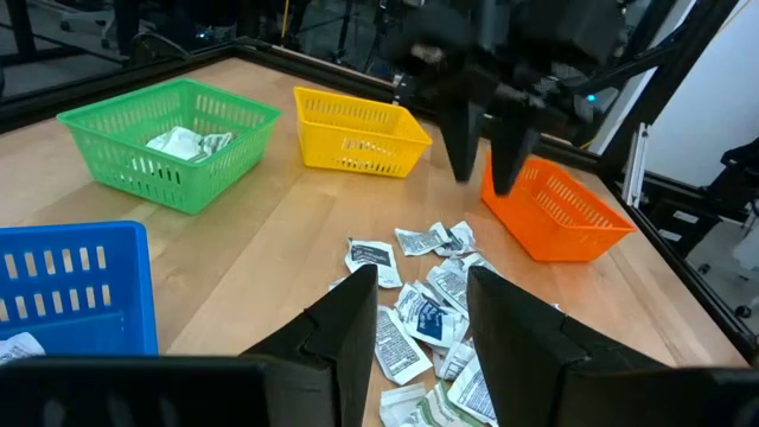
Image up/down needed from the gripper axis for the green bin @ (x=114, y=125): up
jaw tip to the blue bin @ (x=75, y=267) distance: 0.19 m
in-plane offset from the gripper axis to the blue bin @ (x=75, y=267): left: 0.17 m; down: 0.04 m
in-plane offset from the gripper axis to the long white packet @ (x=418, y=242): right: 0.02 m; down: 0.09 m
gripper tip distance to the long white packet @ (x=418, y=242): 0.25 m
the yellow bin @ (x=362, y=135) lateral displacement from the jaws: left: 0.03 m
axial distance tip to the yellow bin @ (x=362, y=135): 0.32 m
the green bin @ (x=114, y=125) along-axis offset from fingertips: 0.23 m
